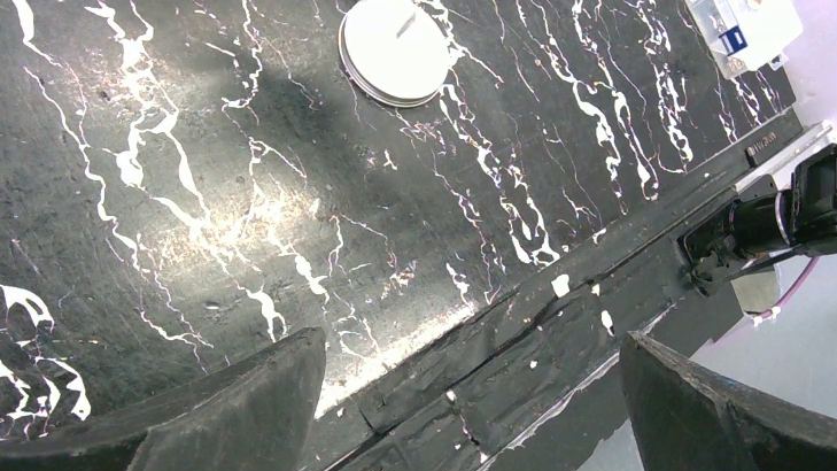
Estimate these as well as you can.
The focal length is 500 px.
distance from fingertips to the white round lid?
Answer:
about 0.299 m
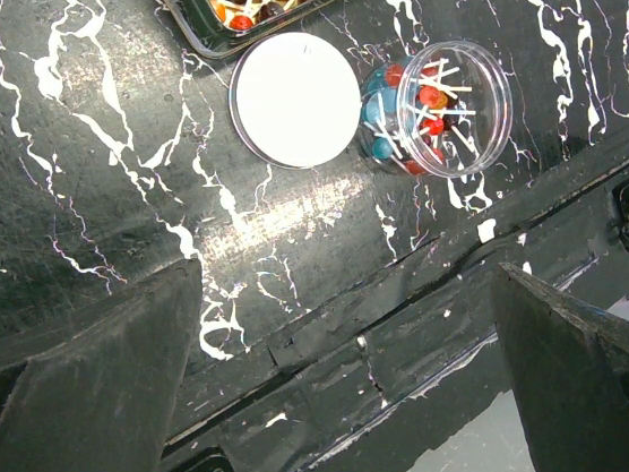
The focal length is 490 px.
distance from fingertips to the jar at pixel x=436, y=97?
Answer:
about 0.210 m
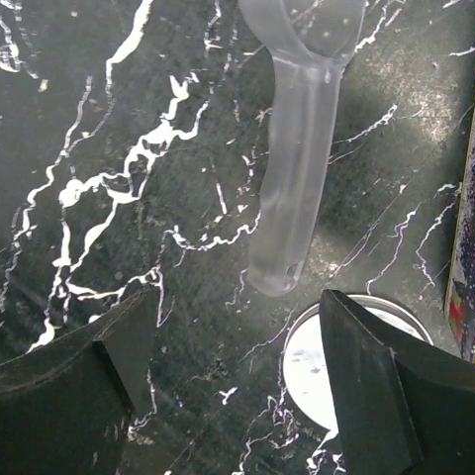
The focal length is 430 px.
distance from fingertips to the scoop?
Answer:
about 0.136 m
